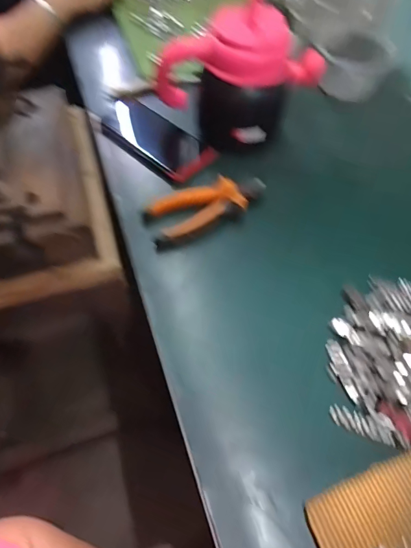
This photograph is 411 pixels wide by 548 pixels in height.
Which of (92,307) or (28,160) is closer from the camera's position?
(28,160)

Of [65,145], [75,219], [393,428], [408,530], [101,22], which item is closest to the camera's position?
[408,530]

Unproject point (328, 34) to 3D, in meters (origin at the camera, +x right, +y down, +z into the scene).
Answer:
(0.212, -0.412, 0.662)

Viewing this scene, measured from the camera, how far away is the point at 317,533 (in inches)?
11.79

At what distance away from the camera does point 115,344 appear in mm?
1070

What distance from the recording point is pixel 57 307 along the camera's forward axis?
1060 millimetres

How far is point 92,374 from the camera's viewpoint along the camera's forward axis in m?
1.078

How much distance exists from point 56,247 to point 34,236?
0.033 m

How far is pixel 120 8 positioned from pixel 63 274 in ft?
1.772

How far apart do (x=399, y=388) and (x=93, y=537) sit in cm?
85.4

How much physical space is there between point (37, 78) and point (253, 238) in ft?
1.519

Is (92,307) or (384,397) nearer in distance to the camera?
(384,397)

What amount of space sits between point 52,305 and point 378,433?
3.004 ft

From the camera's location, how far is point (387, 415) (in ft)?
1.119

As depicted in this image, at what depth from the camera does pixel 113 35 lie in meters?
0.725

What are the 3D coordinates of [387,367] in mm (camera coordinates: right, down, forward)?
(166, 85, 351)

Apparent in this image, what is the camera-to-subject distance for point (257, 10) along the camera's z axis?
0.425 meters

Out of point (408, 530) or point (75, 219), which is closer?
point (408, 530)

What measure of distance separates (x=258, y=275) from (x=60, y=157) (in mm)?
427

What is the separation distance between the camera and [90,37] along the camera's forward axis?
68.6 cm

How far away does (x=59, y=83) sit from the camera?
69.2cm

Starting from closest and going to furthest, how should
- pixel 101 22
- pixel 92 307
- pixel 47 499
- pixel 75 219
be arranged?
pixel 75 219
pixel 101 22
pixel 47 499
pixel 92 307

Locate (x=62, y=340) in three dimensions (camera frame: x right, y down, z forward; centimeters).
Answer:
(-39.8, 18.5, 107.6)
